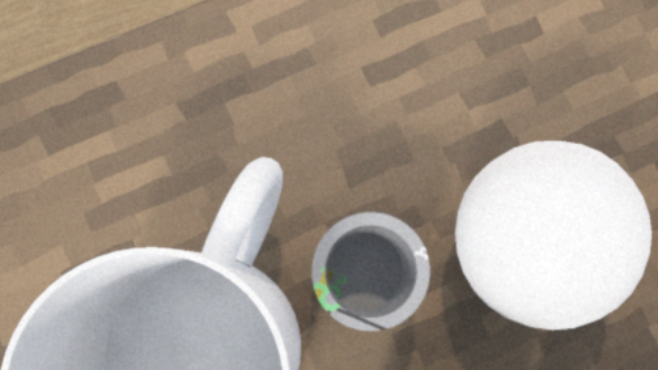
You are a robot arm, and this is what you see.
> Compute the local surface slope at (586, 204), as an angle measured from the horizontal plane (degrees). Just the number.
11
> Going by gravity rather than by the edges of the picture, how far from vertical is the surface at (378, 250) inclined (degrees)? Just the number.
90
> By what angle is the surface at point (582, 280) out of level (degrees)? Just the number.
27
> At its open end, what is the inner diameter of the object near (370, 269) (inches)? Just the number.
1.2
